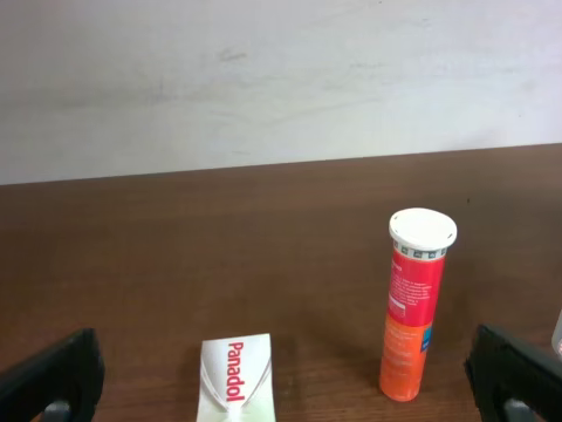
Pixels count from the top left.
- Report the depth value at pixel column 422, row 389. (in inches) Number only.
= 10.4
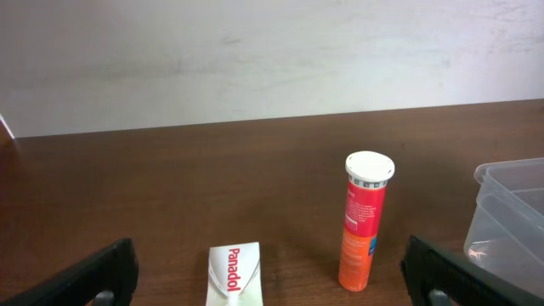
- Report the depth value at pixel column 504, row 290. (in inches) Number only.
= 2.3
